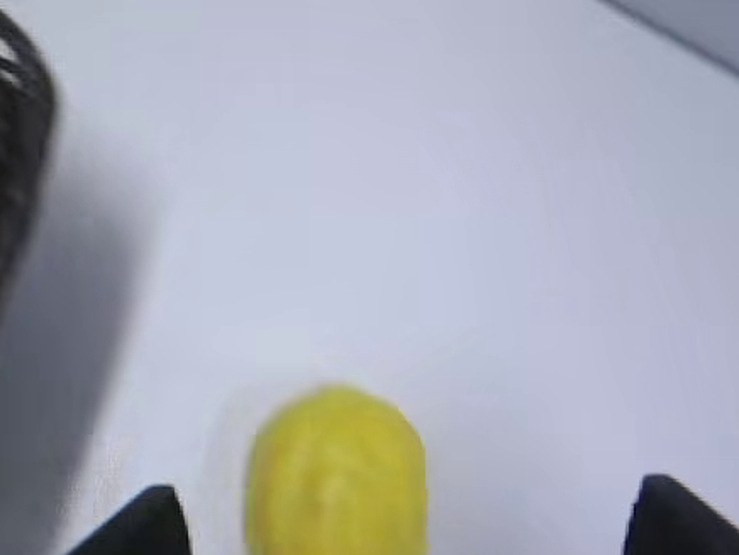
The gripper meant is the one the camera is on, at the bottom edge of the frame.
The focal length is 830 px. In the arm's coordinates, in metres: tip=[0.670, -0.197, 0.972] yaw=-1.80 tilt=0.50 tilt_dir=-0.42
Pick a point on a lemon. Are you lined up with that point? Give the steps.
Lemon: at (336, 506)
Spot straight below the gripper: (362, 490)
Offset right in the picture ≈ -0.008 m
Offset up in the picture ≈ -0.005 m
Picture right, in the arm's axes = (cos(yaw), sin(yaw)) = (cos(-1.80), sin(-1.80)) = (-0.227, -0.974)
Picture up, in the arm's axes = (-sin(yaw), cos(yaw)) = (0.974, -0.227)
Move = offset right · picture right + offset up · picture up = -0.008 · (-0.227, -0.974) + (-0.005) · (0.974, -0.227) = (-0.003, 0.009) m
Goal = tip + move = (0.670, -0.197) + (-0.003, 0.009) = (0.667, -0.188) m
Distance to move = √((-0.003)² + 0.009²) = 0.009 m
Lined up (within 0.02 m)? 0.009 < 0.02, so yes
